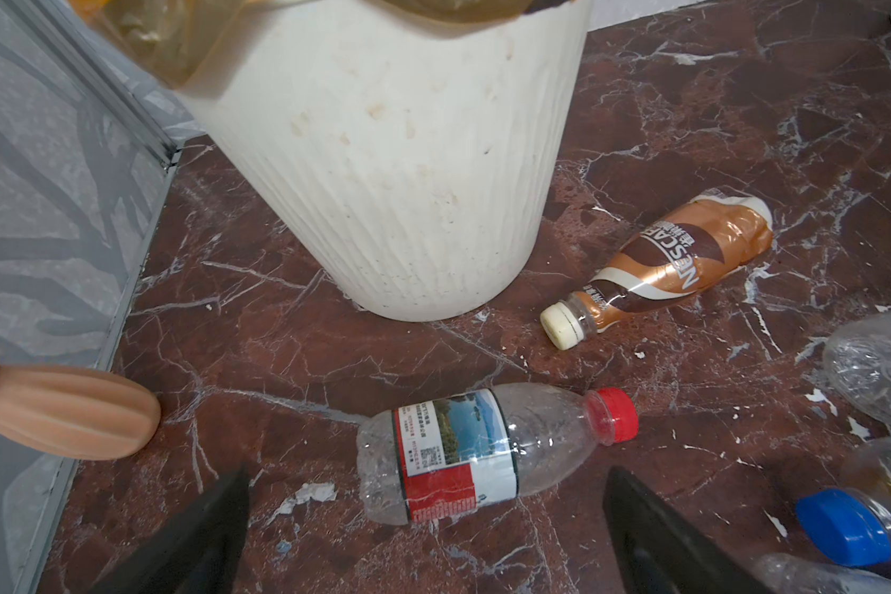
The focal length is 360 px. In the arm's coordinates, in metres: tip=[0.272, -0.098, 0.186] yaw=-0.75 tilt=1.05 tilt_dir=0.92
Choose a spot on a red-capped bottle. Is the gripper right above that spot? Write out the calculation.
Red-capped bottle: at (490, 448)
Going straight down, the gripper lands at: (459, 514)
Gap right in the image ≈ 0.021 m
Gap up in the image ≈ 0.029 m
Image right, in the arm's axes = (cos(yaw), sin(yaw)) = (cos(-0.75), sin(-0.75)) = (0.732, -0.682)
Image up, in the arm's axes = (-sin(yaw), cos(yaw)) = (0.682, 0.732)
Move = gap right * image right + gap up * image up = 0.021 * (0.732, -0.682) + 0.029 * (0.682, 0.732) = (0.035, 0.007) m
New position = tip + move = (0.272, -0.098) + (0.035, 0.007) = (0.307, -0.091) m
Distance to move = sqrt(0.035^2 + 0.007^2) = 0.036 m
Lined up (within 0.02 m)? 0.036 >= 0.02, so no
